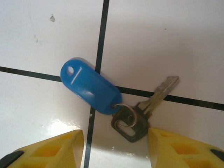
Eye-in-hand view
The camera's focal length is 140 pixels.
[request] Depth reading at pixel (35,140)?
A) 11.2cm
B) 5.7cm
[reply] A
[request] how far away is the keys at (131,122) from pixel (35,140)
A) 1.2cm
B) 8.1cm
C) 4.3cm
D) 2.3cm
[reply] B
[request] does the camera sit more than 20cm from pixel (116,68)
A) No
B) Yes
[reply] A
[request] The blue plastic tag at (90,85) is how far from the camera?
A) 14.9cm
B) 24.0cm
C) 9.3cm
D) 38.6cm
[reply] C
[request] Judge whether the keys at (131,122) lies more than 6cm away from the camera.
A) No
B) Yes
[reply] B
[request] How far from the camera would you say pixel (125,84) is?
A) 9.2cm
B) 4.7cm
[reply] A
